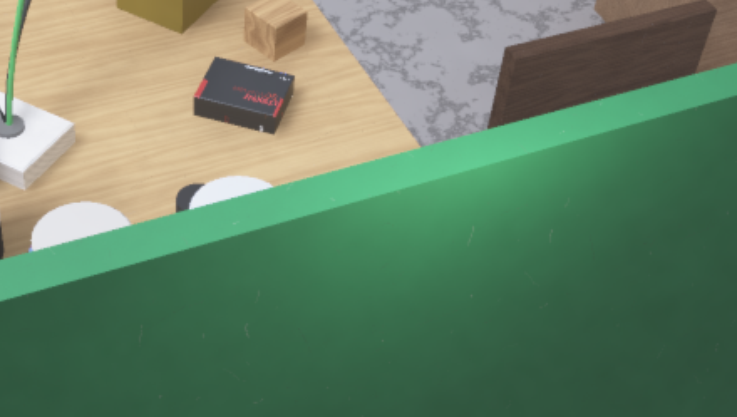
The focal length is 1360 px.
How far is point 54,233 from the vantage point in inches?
41.09

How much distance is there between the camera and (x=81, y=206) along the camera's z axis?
1.067 m

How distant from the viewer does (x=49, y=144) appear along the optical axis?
127.0cm

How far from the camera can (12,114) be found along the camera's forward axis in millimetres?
1286

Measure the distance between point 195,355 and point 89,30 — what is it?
91.8cm

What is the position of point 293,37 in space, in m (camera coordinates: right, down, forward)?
(-0.078, -0.180, 1.433)

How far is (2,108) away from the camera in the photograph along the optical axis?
129.8 centimetres

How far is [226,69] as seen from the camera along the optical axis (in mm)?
1375

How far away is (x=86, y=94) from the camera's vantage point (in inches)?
53.74

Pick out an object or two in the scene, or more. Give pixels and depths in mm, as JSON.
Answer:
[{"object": "block", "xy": [275, 25], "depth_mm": 1401}, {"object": "box", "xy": [243, 96], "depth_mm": 1349}]

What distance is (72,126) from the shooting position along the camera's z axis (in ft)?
4.250

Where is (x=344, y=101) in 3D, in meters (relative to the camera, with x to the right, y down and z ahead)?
(-0.025, -0.110, 1.399)
